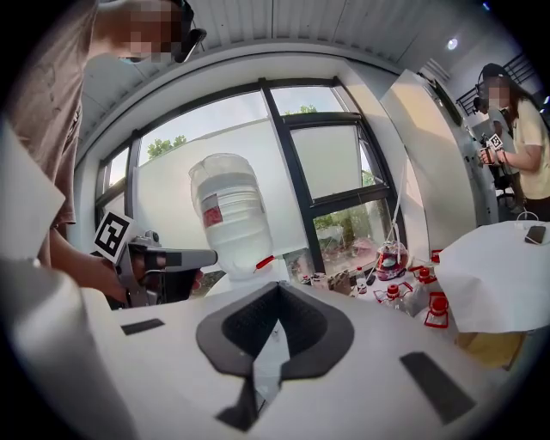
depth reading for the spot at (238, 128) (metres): 1.022
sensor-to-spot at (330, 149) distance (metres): 1.089
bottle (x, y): (227, 216)
